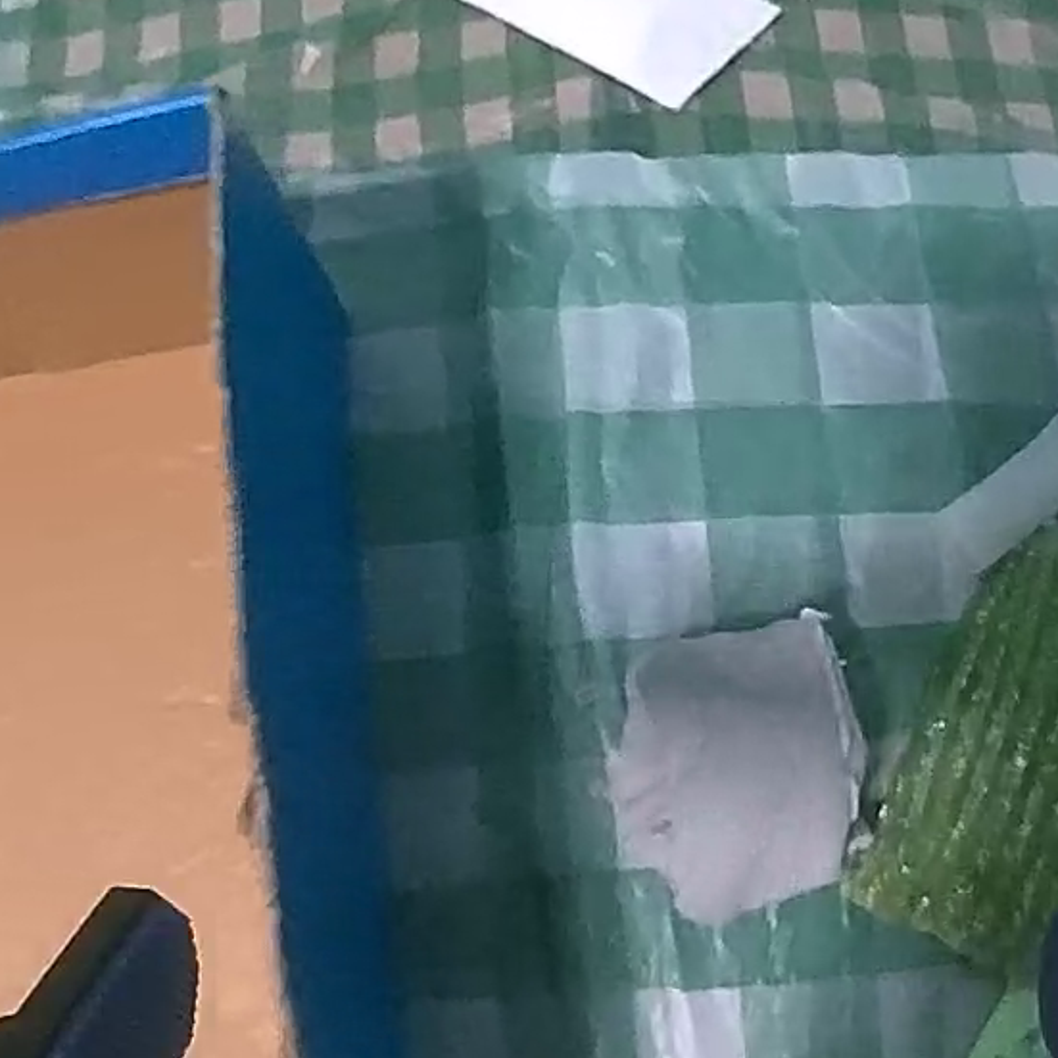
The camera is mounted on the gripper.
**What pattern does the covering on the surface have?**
Green and white checks

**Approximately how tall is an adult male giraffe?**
An adult male giraffe is typically about five to five and a half metres tall.

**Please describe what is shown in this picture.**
The picture shows an open blue box with a tan interior on a covered surface, beside a pale cloth-like piece and a shiny green ridged object, with part of a white sheet at the top.

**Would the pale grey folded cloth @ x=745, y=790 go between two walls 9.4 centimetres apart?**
yes

